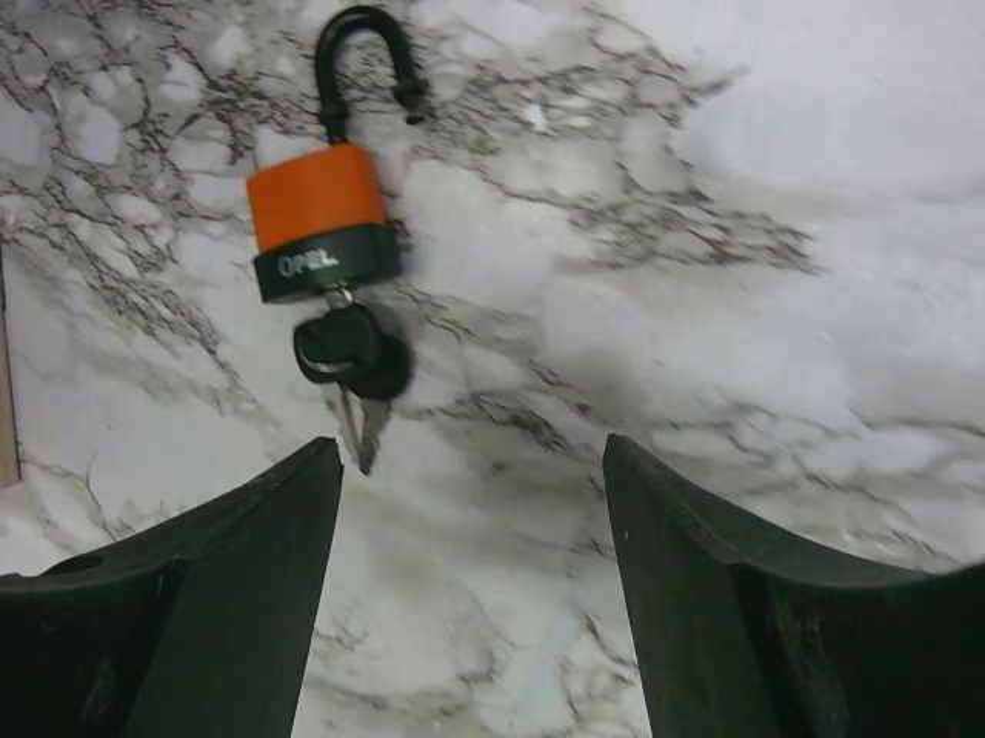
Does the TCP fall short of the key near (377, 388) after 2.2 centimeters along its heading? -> yes
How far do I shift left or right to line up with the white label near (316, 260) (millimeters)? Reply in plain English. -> The side-to-side move that centers the gripper on the white label near (316, 260) is 48 millimeters left.
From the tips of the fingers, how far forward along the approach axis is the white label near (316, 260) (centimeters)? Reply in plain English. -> Along the gripper's pointing direction, the white label near (316, 260) lies ahead of the fingertips by 6.4 centimeters.
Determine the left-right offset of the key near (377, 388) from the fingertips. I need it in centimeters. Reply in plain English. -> Taken left-right from the claw, the key near (377, 388) is located 3.4 centimeters left.
